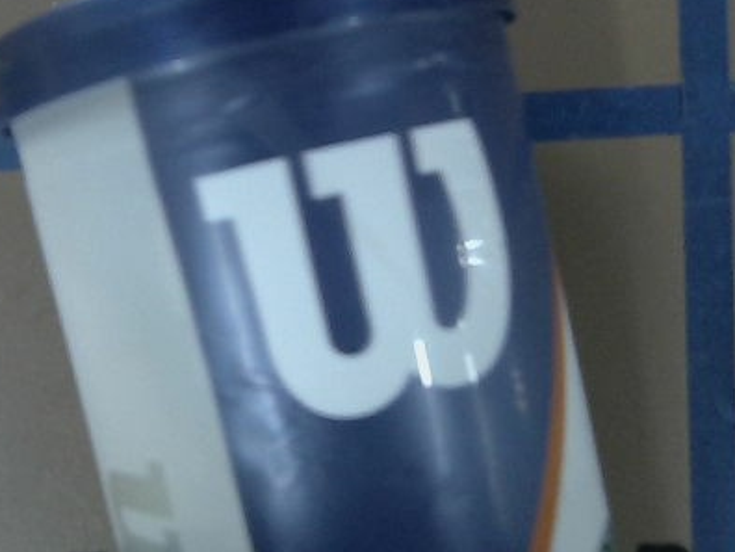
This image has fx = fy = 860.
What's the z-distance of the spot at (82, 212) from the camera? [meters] 0.109m
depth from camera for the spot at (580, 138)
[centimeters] 17.3cm
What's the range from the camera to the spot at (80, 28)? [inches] 4.0in
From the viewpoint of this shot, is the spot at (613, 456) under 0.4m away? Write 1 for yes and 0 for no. 1
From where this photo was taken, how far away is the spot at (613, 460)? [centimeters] 18.2cm
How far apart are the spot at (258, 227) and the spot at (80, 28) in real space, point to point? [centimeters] 3.3cm
